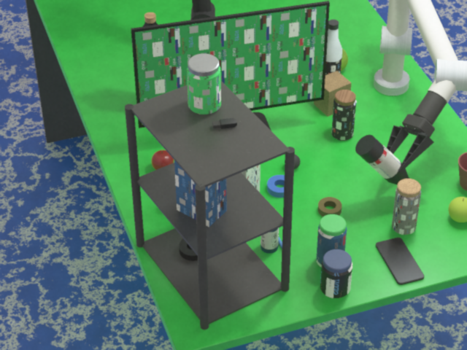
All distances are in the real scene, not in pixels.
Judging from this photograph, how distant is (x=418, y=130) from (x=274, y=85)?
42.5cm

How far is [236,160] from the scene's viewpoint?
2508 millimetres

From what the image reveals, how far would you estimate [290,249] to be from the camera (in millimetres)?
2731

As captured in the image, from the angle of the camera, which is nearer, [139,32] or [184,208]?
[184,208]

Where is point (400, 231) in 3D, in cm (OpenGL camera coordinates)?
(42.4, -14.3, -295.6)

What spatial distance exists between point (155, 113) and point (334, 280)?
582 millimetres

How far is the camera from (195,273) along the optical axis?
9.389 feet

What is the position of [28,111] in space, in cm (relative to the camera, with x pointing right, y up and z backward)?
(-79.6, 24.7, -452.3)

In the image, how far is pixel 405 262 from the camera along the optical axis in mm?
2886

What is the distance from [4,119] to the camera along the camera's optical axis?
4.484 metres

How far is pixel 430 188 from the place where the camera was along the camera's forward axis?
3.096m

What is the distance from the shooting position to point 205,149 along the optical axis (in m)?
2.535

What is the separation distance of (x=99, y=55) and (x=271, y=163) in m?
0.715

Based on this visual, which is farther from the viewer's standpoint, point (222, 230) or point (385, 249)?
point (385, 249)

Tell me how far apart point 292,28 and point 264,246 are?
585 millimetres

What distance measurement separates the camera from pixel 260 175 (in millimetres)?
3138

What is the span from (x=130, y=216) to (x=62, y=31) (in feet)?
2.860

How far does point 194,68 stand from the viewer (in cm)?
255.0

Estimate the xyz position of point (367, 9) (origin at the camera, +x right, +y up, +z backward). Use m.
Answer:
(0.427, 0.527, -3.719)

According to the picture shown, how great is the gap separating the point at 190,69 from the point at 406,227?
75.2 centimetres
